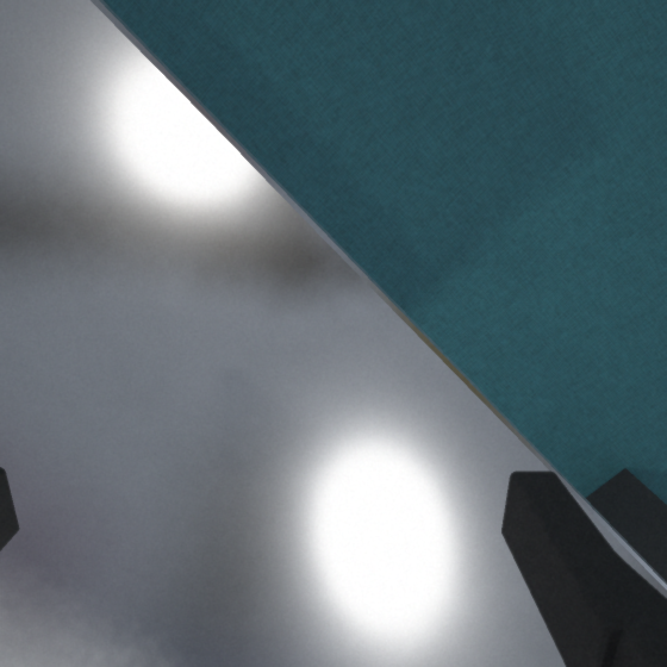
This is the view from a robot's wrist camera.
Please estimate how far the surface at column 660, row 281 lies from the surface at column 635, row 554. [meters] 1.083 meters
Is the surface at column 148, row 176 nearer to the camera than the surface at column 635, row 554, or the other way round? the surface at column 148, row 176
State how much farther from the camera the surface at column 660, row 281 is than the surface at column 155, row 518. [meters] 0.881 meters
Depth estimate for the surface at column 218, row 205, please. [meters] 0.182 meters
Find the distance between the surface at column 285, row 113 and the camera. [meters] 0.954 meters
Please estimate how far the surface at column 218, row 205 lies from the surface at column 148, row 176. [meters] 0.028 meters
